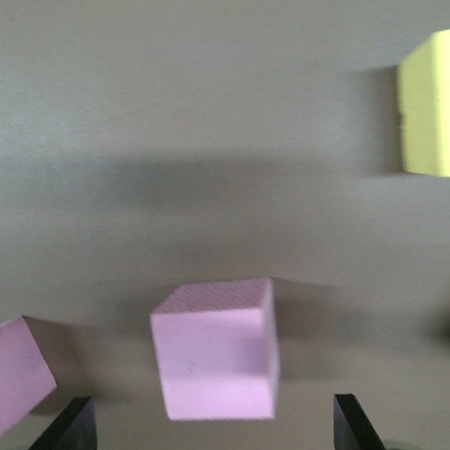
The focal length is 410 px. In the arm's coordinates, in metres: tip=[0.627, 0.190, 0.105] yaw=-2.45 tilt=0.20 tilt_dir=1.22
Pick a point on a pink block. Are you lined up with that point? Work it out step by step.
Pink block: at (216, 348)
Where the gripper would land: (235, 352)
Offset right in the picture: about -0.009 m
Offset up in the picture: about 0.001 m
Picture right, in the arm's axes = (cos(yaw), sin(yaw)) = (cos(-2.45), sin(-2.45)) = (-0.770, -0.638)
Picture up, in the arm's axes = (-sin(yaw), cos(yaw)) = (0.638, -0.770)
Move = offset right * picture right + offset up * picture up = -0.009 * (-0.770, -0.638) + 0.001 * (0.638, -0.770) = (0.008, 0.005) m
Target = tip + move = (0.627, 0.190) + (0.008, 0.005) = (0.635, 0.195) m
Distance to move = sqrt(0.008^2 + 0.005^2) = 0.009 m
Lined up (within 0.02 m)? 0.009 < 0.02, so yes
